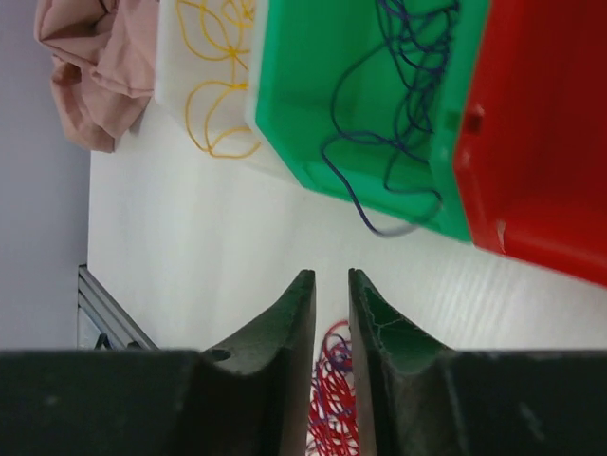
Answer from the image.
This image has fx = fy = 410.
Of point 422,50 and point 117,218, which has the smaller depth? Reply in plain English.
I'd say point 422,50.
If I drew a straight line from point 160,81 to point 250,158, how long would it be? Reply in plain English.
They're about 9 centimetres apart.
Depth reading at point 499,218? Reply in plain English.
I'd estimate 17 centimetres.
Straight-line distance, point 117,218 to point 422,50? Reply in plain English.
approx 48 centimetres
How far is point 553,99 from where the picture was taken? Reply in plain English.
Looks like 19 centimetres.
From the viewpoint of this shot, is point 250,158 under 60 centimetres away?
Yep.
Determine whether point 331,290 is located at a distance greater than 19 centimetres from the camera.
Yep.
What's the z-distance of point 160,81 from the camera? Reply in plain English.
Depth: 30 centimetres.
